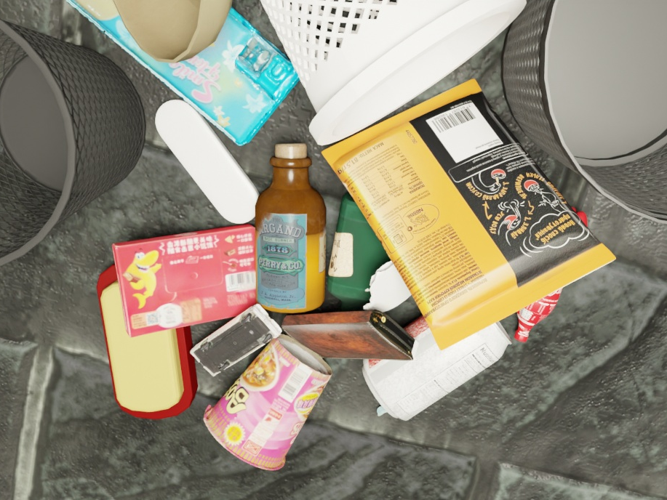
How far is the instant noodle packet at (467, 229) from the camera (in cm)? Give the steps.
Edges: (409, 109), (528, 306)
Real size ≈ 19.7 cm
Apparent size = √((528 − 409)² + (306 − 109)²) = 230 px
Focal length ≈ 670 px
Distance = focal length × real size ÷ apparent size = 670 × 19.7 ÷ 230 = 57.4 cm
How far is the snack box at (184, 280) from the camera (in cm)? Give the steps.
Edges: (120, 291), (256, 269)
Real size ≈ 13.3 cm
Apparent size = √((256 − 120)² + (291 − 269)²) = 138 px
Distance = focal length × real size ÷ apparent size = 670 × 13.3 ÷ 138 = 64.6 cm
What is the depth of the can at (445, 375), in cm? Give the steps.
Edges: (377, 413), (505, 329)
Real size ≈ 15.2 cm
Apparent size = √((505 − 377)² + (413 − 329)²) = 153 px
Distance = focal length × real size ÷ apparent size = 670 × 15.2 ÷ 153 = 66.6 cm
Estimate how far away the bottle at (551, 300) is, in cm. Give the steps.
Edges: (585, 213), (519, 341)
Real size ≈ 14.3 cm
Apparent size = √((585 − 519)² + (341 − 213)²) = 144 px
Distance = focal length × real size ÷ apparent size = 670 × 14.3 ÷ 144 = 66.5 cm
